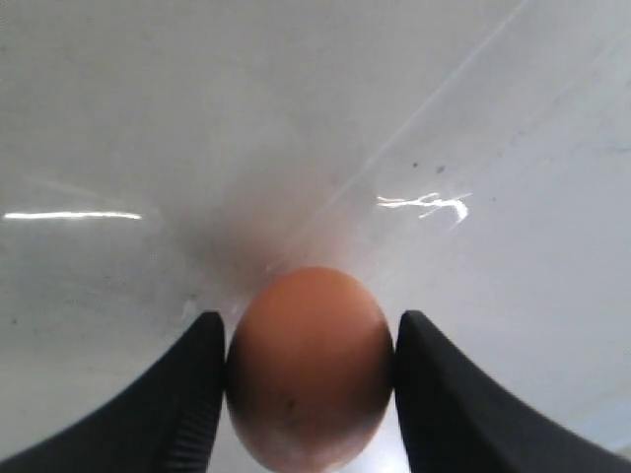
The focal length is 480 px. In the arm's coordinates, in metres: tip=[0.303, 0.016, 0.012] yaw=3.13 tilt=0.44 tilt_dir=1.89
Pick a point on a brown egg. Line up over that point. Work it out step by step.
Brown egg: pixel (310, 357)
Where the gripper would land: (311, 345)
Offset right in the picture ~ -0.002 m
Offset up in the picture ~ 0.014 m, after correcting for the viewing angle (in raw pixels, the point is below the landing spot)
Picture right, in the arm's axes = (cos(yaw), sin(yaw)) = (cos(3.13), sin(3.13)) = (-1.000, 0.012)
Picture up, in the arm's axes = (-sin(yaw), cos(yaw)) = (-0.012, -1.000)
Move = offset right * picture right + offset up * picture up = -0.002 * (-1.000, 0.012) + 0.014 * (-0.012, -1.000) = (0.002, -0.014) m
Goal = tip + move = (0.303, 0.016) + (0.002, -0.014) = (0.305, 0.002) m
Distance to move = sqrt(0.002**2 + (-0.014)**2) = 0.014 m
Lined up before the move (within 0.02 m)? 0.014 < 0.02, so yes
